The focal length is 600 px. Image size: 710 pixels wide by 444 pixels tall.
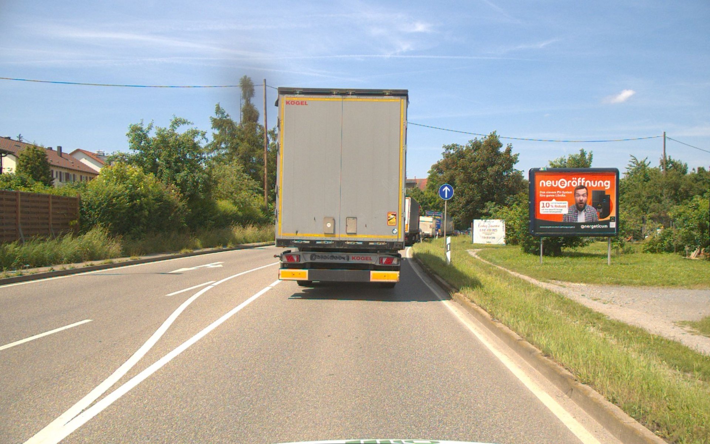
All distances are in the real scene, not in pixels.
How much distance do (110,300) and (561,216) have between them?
20.1 m

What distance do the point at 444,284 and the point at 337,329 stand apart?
20.8ft

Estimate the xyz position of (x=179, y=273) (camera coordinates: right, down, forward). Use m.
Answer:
(-5.12, 1.48, 16.90)

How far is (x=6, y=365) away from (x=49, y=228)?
14.1m

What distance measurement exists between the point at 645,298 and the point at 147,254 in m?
17.7

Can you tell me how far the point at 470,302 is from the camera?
35.6 ft

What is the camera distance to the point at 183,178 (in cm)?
2915

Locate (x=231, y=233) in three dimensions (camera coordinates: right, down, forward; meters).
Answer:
(-7.61, 0.83, 35.05)

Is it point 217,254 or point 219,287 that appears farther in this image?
point 217,254

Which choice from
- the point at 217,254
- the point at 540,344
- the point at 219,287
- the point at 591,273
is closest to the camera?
the point at 540,344

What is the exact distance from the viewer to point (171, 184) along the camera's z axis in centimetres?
2906

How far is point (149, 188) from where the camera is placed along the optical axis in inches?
941

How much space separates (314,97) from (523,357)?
6682 mm

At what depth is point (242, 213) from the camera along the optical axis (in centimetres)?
3927

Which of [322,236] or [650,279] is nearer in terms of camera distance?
[322,236]

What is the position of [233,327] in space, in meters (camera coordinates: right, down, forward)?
(-1.83, 1.50, 8.60)

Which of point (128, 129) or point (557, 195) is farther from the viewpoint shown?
point (128, 129)

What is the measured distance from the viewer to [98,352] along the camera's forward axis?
6932mm

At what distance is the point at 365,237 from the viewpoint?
37.9 feet

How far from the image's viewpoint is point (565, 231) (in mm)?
25962

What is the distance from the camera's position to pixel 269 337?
7.95 m

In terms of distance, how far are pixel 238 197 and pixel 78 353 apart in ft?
107

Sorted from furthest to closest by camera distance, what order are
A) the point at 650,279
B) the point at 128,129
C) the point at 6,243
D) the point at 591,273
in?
the point at 128,129 → the point at 591,273 → the point at 650,279 → the point at 6,243
